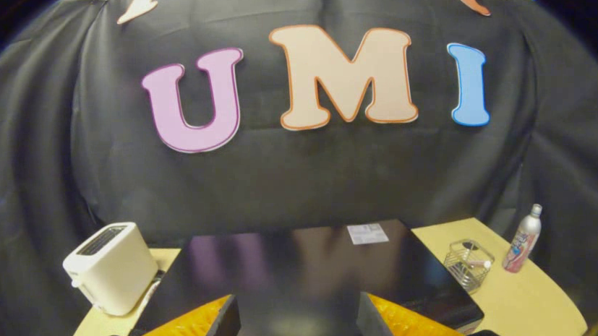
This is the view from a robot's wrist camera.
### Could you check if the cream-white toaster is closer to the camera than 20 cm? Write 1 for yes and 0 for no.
0

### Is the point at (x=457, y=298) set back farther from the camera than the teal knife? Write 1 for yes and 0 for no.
Not in frame

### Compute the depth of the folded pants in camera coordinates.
Not in view

